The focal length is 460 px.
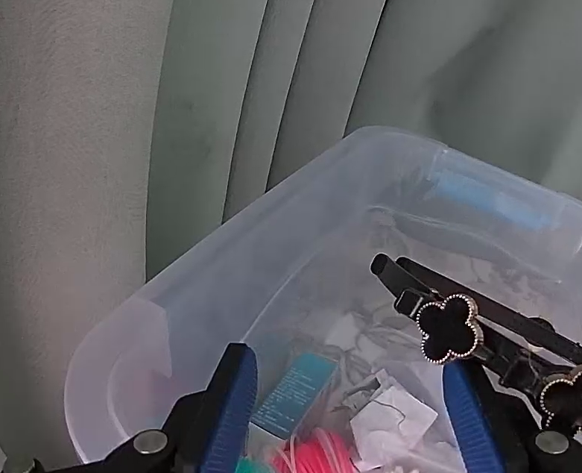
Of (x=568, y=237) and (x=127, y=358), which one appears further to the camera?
(x=568, y=237)

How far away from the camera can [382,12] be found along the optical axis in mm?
361

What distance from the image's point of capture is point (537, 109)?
1.224 ft

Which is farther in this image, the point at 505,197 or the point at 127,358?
the point at 505,197

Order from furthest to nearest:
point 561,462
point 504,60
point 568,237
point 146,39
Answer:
1. point 504,60
2. point 568,237
3. point 146,39
4. point 561,462

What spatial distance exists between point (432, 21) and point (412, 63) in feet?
0.15

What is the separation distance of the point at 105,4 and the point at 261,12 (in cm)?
11.0

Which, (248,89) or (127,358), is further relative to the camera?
(248,89)

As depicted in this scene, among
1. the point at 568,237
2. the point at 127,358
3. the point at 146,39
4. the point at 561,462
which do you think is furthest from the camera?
the point at 568,237

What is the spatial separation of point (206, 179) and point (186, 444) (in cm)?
23.2

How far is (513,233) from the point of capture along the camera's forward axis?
0.956ft

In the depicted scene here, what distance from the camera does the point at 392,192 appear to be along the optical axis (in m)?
0.32

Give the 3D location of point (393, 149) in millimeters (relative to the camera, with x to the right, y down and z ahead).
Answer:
(69, -59, 301)

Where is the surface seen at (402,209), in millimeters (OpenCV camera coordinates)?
(80, -20, 323)

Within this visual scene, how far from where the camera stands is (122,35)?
0.628 ft

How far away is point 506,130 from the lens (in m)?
0.40

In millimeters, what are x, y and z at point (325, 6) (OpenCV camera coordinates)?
(21, -169, 308)

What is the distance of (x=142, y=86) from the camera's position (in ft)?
0.71

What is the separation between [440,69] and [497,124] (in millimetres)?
77

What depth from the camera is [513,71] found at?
1.200ft

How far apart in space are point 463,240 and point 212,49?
0.696ft

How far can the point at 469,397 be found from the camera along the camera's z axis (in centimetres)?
9.3

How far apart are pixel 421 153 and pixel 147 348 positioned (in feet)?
0.73
